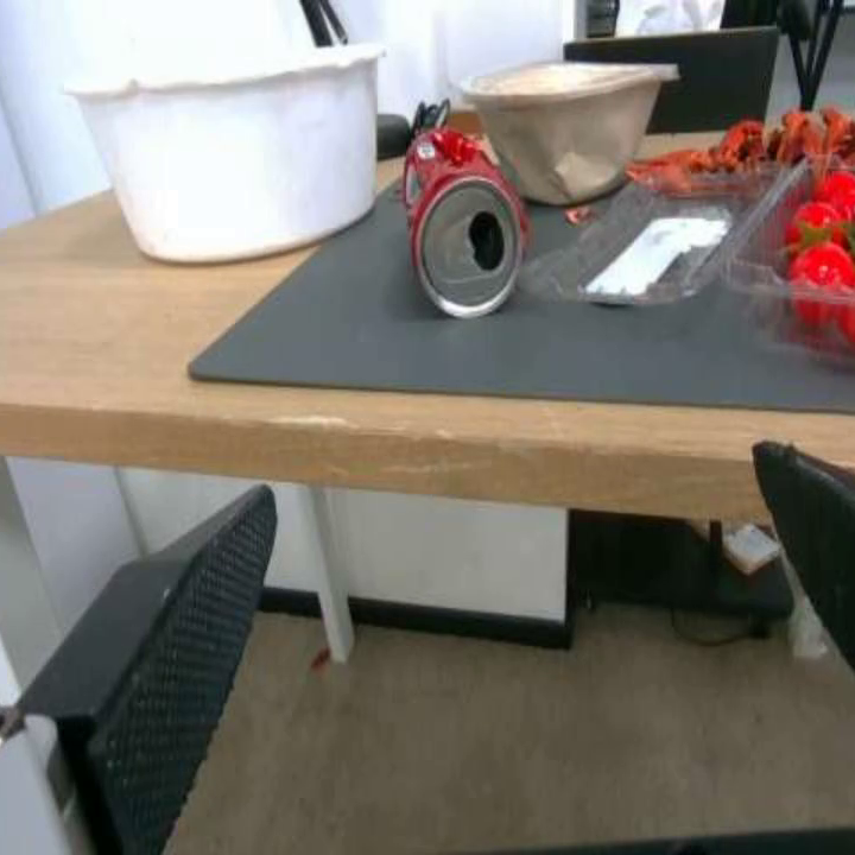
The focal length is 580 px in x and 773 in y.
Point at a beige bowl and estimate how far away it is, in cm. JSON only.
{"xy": [564, 122], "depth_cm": 39.9}
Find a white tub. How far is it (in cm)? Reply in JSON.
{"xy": [244, 164], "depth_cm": 37.4}
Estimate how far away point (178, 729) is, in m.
0.082
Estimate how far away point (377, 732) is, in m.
1.054
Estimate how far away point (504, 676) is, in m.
1.115
